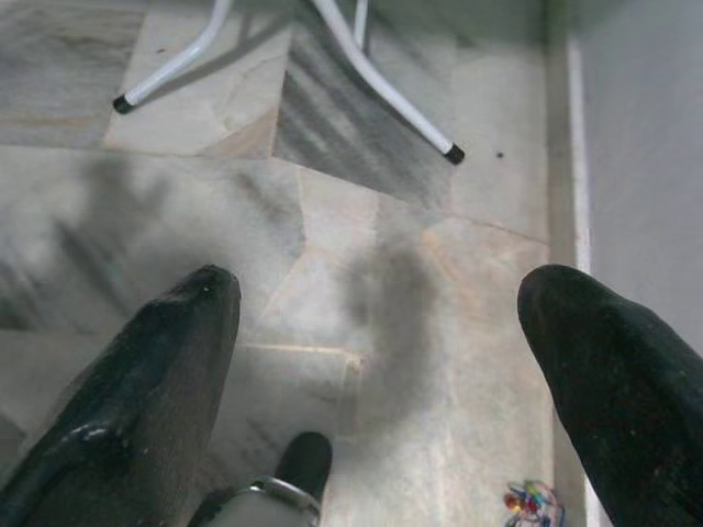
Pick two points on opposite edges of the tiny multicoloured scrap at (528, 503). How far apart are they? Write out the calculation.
True span ≈ 7.7 cm
Endpoints: (504, 503), (560, 503)
Span in pixels = 560 − 504 = 56 px
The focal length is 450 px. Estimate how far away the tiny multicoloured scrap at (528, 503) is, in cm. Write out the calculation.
Depth = focal length × true span ÷ span in pixels = 450 × 7.7 ÷ 56 = 61.9 cm
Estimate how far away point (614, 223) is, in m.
0.602
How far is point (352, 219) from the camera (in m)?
0.750
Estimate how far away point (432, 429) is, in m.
0.661
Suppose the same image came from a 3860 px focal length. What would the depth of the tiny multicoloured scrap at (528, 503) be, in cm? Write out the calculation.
Depth = focal length × true span ÷ span in pixels = 3860 × 7.7 ÷ 56 = 530.8 cm
